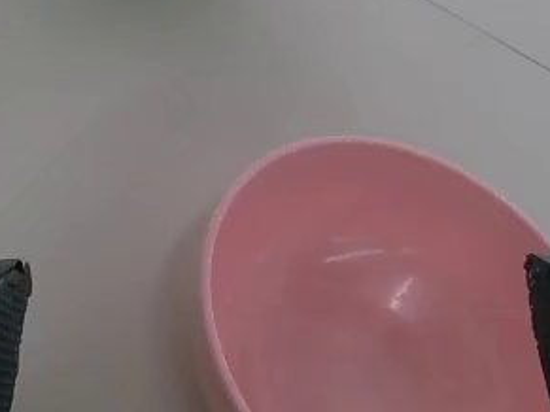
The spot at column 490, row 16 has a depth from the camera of 45 cm.
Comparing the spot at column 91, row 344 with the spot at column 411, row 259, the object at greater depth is the spot at column 411, row 259.
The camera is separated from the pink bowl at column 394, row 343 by 26 cm.
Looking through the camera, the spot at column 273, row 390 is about 23 cm away.
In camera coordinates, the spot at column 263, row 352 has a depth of 24 cm.
